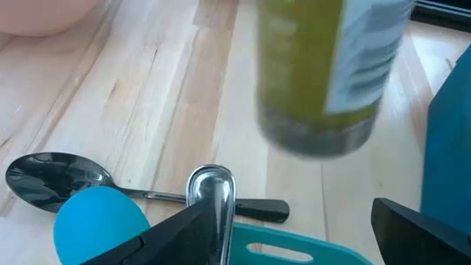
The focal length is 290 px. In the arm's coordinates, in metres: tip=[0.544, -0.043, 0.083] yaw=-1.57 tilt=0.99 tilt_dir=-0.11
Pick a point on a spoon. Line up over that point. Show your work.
Spoon: pixel (48, 176)
Spot straight below the gripper: (281, 243)
Offset right in the picture ≈ -0.133 m
Offset up in the picture ≈ 0.042 m
Picture right, in the arm's axes = (cos(yaw), sin(yaw)) = (cos(-1.57), sin(-1.57)) = (0.001, -1.000)
Picture up, in the arm's axes = (-sin(yaw), cos(yaw)) = (1.000, 0.001)
Move = offset right * picture right + offset up * picture up = -0.133 * (0.001, -1.000) + 0.042 * (1.000, 0.001) = (0.042, 0.133) m
Target = tip + move = (0.544, -0.043) + (0.042, 0.133) = (0.586, 0.090) m
Length of the move = sqrt(0.042^2 + 0.133^2) = 0.139 m
Lined up before moving (within 0.02 m)? 0.139 >= 0.02, so no
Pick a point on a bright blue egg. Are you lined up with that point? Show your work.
Bright blue egg: pixel (101, 220)
Spot straight below the gripper: (281, 243)
Offset right in the picture ≈ -0.082 m
Offset up in the picture ≈ 0.004 m
Picture right, in the arm's axes = (cos(yaw), sin(yaw)) = (cos(-1.57), sin(-1.57)) = (0.001, -1.000)
Picture up, in the arm's axes = (-sin(yaw), cos(yaw)) = (1.000, 0.001)
Move = offset right * picture right + offset up * picture up = -0.082 * (0.001, -1.000) + 0.004 * (1.000, 0.001) = (0.004, 0.082) m
Target = tip + move = (0.544, -0.043) + (0.004, 0.082) = (0.548, 0.039) m
Length of the move = sqrt(0.004^2 + 0.082^2) = 0.082 m
Lined up (within 0.02 m)? 0.082 >= 0.02, so no
